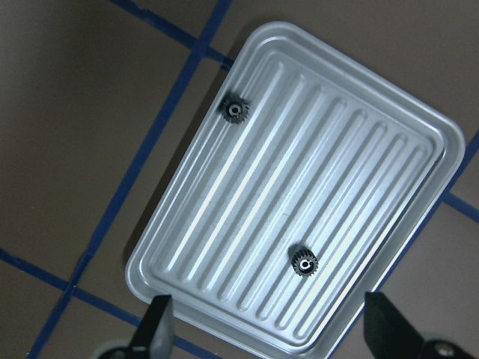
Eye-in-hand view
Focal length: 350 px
Prompt: Compute the distance between the fingertips and the bearing gear near (304, 261). (in mm) No need to be exact. Format: JSON
Response: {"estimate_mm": 148}

